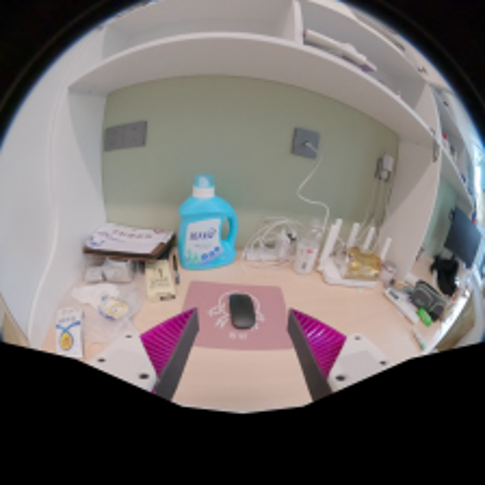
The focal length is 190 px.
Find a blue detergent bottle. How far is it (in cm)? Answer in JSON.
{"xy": [200, 245], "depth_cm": 52.8}
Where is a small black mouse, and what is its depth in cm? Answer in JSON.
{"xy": [241, 308], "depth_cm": 42.9}
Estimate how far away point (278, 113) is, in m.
0.480
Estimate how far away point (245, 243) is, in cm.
69.2
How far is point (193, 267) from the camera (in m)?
0.557
